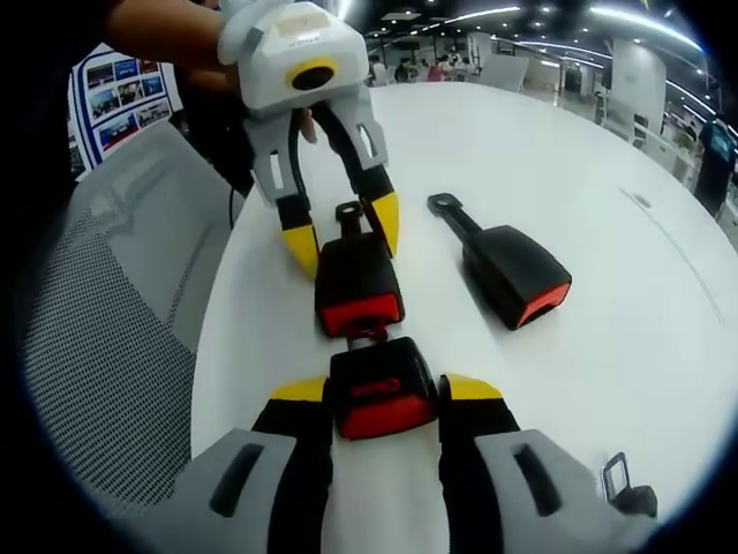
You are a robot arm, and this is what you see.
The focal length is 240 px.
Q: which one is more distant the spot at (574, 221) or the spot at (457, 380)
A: spot at (574, 221)
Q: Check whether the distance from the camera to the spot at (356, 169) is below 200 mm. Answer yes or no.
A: Yes
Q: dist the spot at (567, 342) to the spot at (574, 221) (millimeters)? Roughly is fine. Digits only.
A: 153
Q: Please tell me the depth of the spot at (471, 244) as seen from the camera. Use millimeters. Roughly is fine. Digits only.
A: 160
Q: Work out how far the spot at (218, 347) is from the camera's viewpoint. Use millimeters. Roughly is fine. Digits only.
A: 154
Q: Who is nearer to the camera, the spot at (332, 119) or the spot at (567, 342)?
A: spot at (567, 342)
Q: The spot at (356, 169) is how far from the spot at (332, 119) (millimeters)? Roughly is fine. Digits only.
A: 42
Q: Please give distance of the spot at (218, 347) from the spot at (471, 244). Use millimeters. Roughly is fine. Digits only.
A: 202
